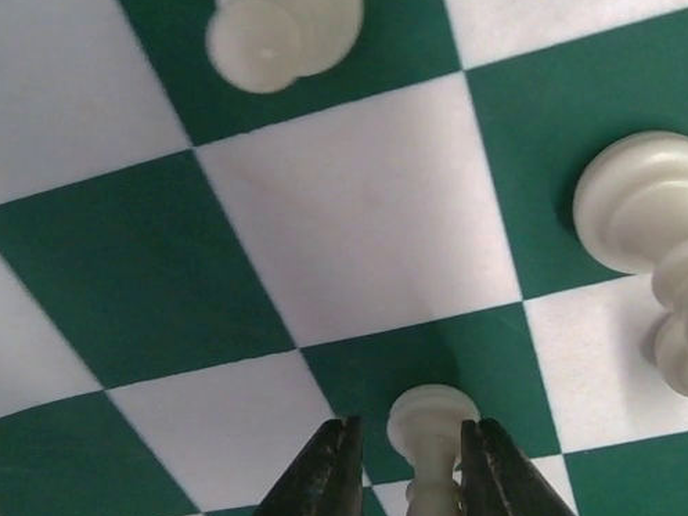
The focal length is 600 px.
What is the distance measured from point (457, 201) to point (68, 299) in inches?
2.49

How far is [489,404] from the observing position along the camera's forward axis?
0.103 meters

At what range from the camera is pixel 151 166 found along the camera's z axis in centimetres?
8.4

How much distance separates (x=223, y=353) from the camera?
0.336 ft

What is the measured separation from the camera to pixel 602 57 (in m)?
0.069

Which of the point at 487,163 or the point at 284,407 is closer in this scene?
the point at 487,163

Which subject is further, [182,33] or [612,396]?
[612,396]

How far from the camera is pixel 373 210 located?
3.31 inches

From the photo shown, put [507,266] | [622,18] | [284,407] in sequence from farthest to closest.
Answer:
1. [284,407]
2. [507,266]
3. [622,18]

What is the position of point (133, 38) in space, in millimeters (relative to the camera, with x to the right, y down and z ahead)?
(-25, -27, 74)

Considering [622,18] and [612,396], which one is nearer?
[622,18]

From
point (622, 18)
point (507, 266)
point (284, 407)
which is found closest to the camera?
point (622, 18)

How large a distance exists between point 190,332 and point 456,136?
0.176 feet

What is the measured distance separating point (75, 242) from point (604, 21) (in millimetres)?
79

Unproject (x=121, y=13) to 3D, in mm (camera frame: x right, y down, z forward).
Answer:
(-26, -29, 73)

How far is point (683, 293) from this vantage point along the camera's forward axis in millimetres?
59

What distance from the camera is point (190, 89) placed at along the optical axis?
0.077 metres

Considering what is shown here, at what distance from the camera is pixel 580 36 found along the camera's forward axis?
0.068 meters

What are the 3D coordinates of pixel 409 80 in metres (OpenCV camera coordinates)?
(0.008, -0.022, 0.073)

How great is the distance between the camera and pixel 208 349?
10.2 cm

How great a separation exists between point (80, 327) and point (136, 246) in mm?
20

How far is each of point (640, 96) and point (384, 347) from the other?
54 millimetres

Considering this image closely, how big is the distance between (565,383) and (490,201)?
38mm
